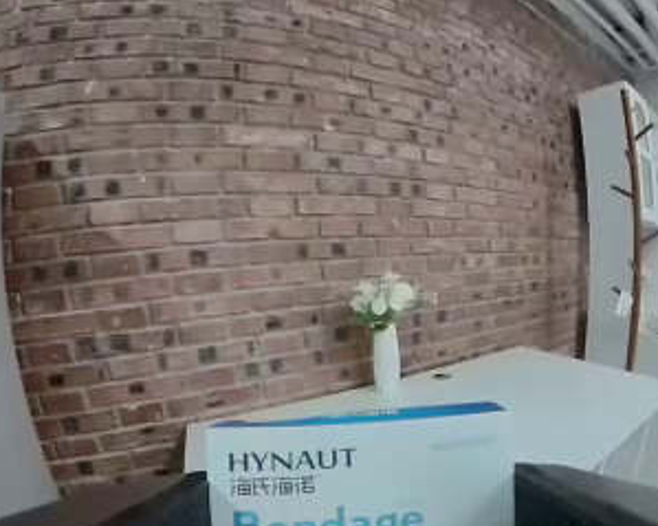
The depth at the spot at (210, 135) is 77.8 cm.
In camera coordinates, the spot at (546, 340) has a depth of 127.7 cm.
Between the spot at (309, 150) and the spot at (582, 342), the one closer to the camera is the spot at (309, 150).
The estimated depth of the spot at (564, 67) from the camera is 139.2 cm.
The estimated depth of the spot at (410, 304) from the camera is 81.0 cm.
